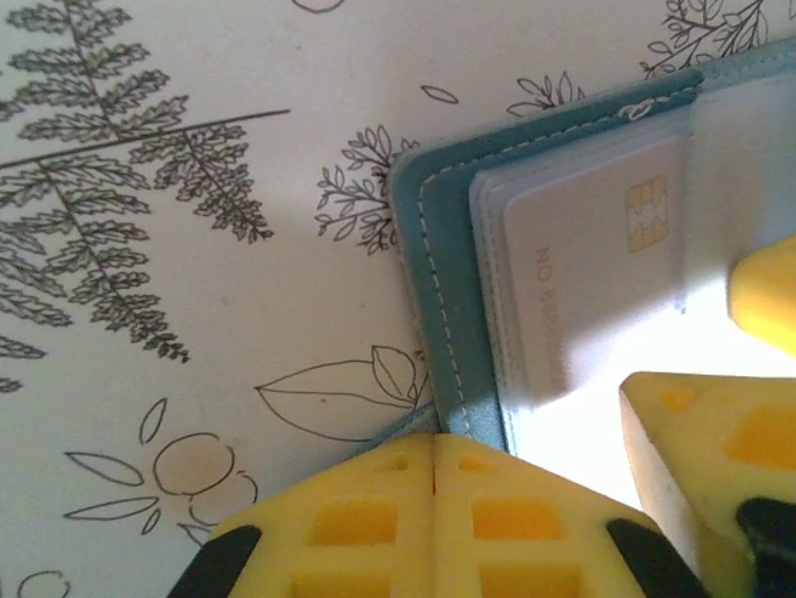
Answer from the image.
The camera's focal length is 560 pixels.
- Gripper-to-card holder at pixel (445, 271) alignment offset, please.
- 0.1 inches to the right and 1.4 inches up should do it.
- Tell me the distance from the viewpoint to the card holder at pixel (445, 271).
- About 3.2 inches.
